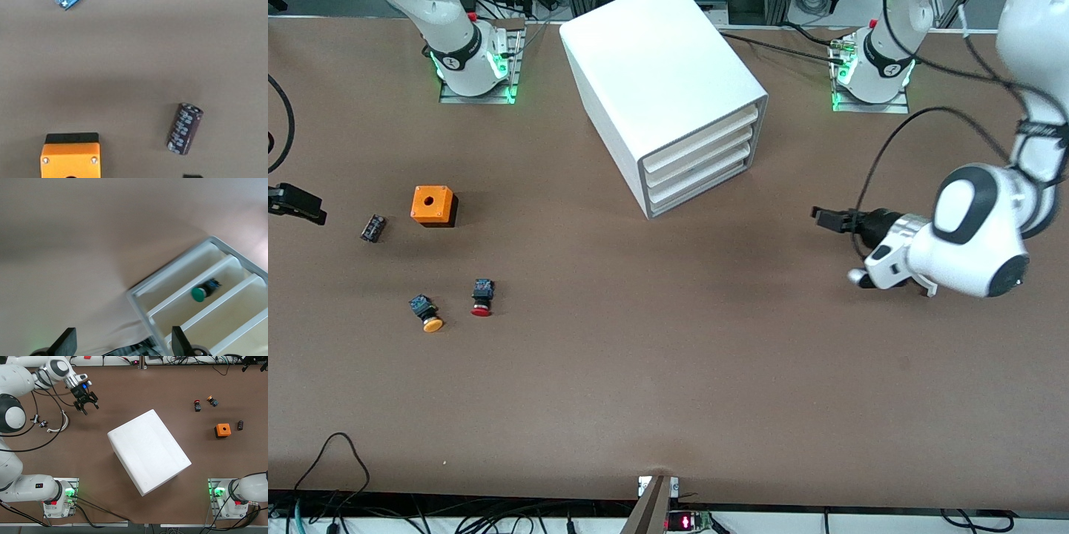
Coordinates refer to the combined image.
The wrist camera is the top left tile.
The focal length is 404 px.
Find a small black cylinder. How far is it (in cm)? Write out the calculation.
Pixel: (184, 128)
Opposite edges: (175, 152), (192, 104)
Apparent size = √((192 − 175)² + (152 − 104)²) = 51 px
Physical size ≈ 6.7 cm
Depth = focal length × physical size ÷ apparent size = 404 × 6.7 ÷ 51 = 53.1 cm
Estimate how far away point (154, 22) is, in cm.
51.2
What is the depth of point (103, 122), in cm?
54.0
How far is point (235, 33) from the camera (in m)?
0.515
